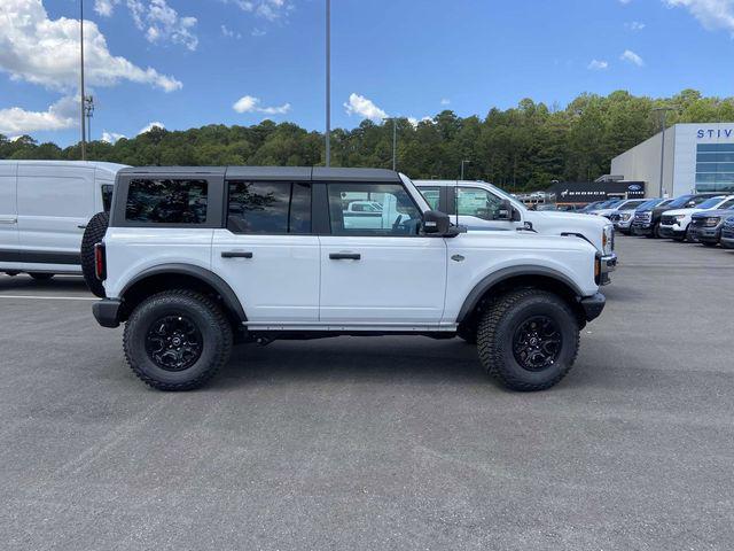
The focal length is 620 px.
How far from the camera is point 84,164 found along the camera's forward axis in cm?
1077

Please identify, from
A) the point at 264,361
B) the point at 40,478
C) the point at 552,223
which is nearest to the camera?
the point at 40,478

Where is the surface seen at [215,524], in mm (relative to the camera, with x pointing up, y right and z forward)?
(-1265, -774, 3156)

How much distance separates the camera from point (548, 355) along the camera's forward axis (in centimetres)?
526

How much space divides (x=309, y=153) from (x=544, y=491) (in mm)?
35135

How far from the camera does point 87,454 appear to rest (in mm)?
4027

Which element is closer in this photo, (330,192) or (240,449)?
(240,449)

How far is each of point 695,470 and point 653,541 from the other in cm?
100

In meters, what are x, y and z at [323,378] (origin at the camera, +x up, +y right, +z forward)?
(-0.95, -0.40, 5.72)

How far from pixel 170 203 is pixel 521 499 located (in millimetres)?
3639

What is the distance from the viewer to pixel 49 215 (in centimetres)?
1088

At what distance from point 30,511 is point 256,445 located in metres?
1.36

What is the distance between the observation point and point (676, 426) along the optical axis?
449 centimetres

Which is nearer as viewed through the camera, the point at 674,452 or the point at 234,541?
the point at 234,541

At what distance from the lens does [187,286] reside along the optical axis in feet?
17.7

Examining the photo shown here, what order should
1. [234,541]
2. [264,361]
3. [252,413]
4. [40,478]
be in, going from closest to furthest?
[234,541]
[40,478]
[252,413]
[264,361]

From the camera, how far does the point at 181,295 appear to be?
17.2 ft

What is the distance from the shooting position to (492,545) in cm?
296

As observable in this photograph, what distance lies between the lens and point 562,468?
3791 mm

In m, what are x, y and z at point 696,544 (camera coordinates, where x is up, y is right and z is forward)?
(-1.29, 1.58, 2.96)

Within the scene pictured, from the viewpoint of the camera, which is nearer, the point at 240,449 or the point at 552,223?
the point at 240,449

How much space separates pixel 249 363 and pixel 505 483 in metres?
3.32

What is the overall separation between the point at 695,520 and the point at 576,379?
2.52 m
